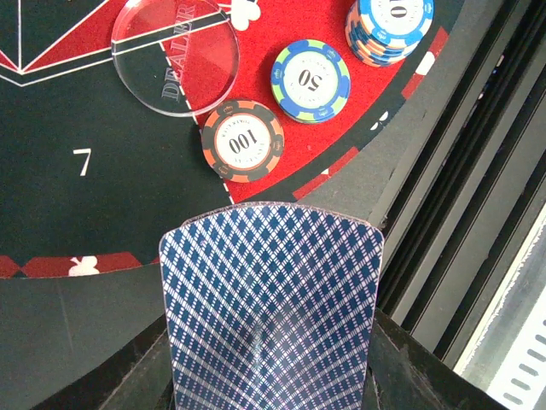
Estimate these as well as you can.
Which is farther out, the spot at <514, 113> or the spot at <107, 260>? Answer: The spot at <514, 113>.
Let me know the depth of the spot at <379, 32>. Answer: 6.5 inches.
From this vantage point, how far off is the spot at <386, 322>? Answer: 3.0 inches.
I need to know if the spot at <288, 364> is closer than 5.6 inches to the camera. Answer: Yes.
